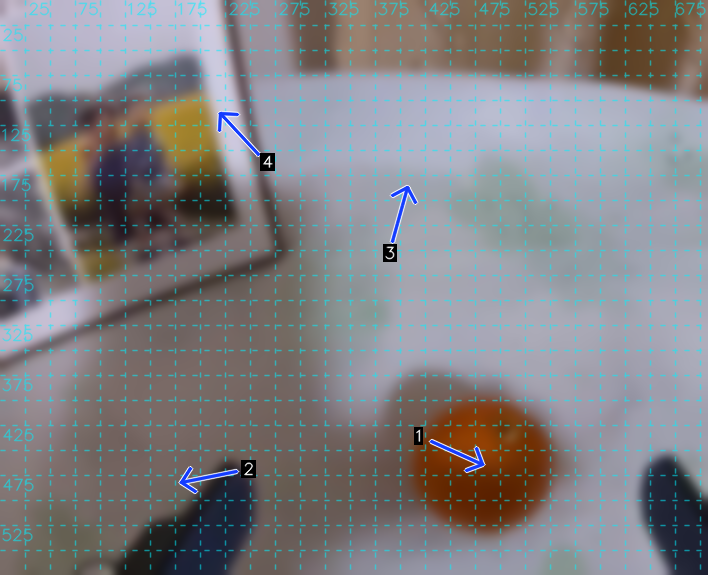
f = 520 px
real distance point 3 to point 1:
14.6 centimetres.
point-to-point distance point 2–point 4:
12.7 centimetres.
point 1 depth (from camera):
12.4 centimetres.
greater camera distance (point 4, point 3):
Point 3.
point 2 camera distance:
15.6 centimetres.
